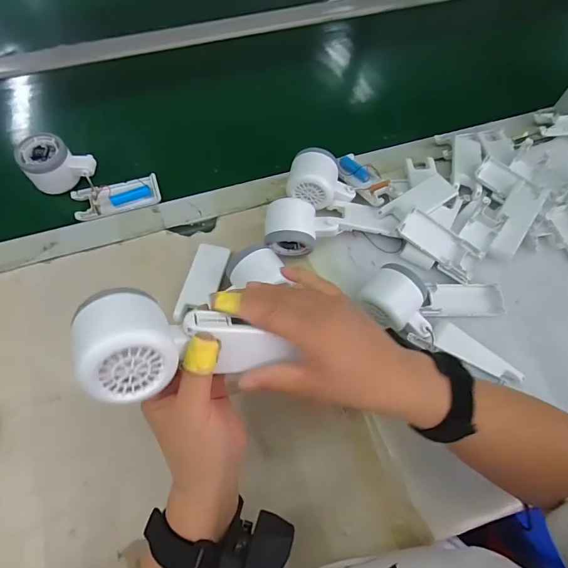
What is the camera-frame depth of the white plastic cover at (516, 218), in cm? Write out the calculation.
Opposite edges: (534, 184), (492, 254)
Actual span parallel to the image plane ≈ 9.9 cm
Apparent span = √((534 - 492)² + (254 - 184)²) = 82 px
Focal length ≈ 390 px
Depth = focal length × actual span / apparent span = 390 × 9.9 / 82 = 47.1 cm
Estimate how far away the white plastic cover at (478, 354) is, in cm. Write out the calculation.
Opposite edges: (433, 327), (520, 382)
Actual span parallel to the image plane ≈ 11.3 cm
Apparent span = √((520 - 433)² + (382 - 327)²) = 103 px
Depth = focal length × actual span / apparent span = 390 × 11.3 / 103 = 42.8 cm
